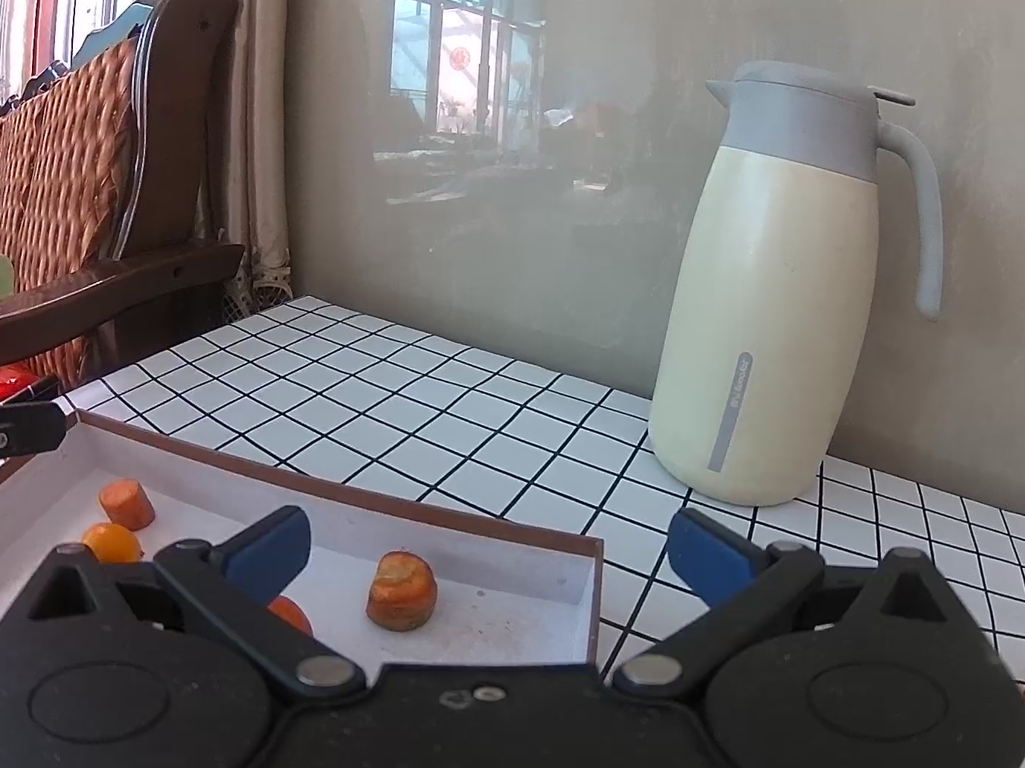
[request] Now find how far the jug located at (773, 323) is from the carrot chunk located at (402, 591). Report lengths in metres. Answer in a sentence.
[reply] The carrot chunk and the jug are 0.237m apart.
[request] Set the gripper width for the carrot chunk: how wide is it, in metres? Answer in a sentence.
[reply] The physical width of the carrot chunk comes out to 0.030m.
